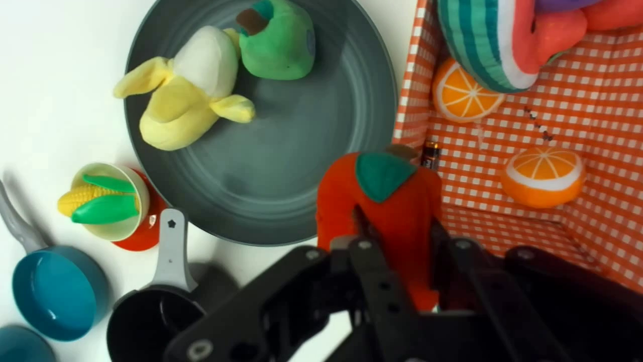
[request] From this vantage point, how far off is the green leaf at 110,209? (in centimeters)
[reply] around 35.6 cm
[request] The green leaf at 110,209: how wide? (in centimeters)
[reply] around 2.8 cm
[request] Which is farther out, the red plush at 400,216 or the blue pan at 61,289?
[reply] the blue pan
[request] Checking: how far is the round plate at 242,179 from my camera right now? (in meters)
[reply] around 0.376 m
